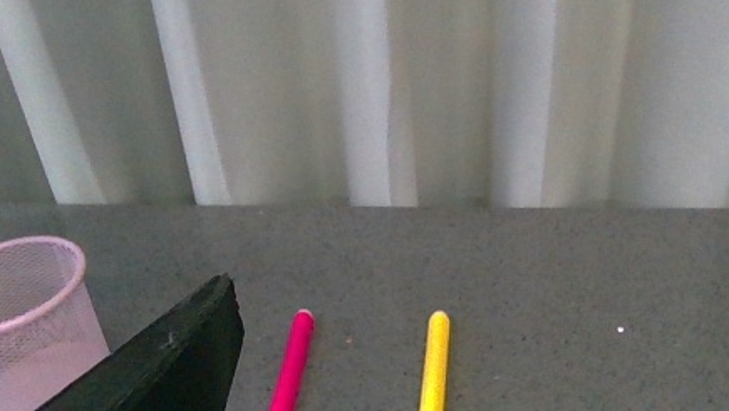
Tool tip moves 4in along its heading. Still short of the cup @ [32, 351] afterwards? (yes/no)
Yes.

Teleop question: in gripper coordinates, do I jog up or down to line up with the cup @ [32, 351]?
Down.

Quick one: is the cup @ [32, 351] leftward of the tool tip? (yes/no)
Yes.

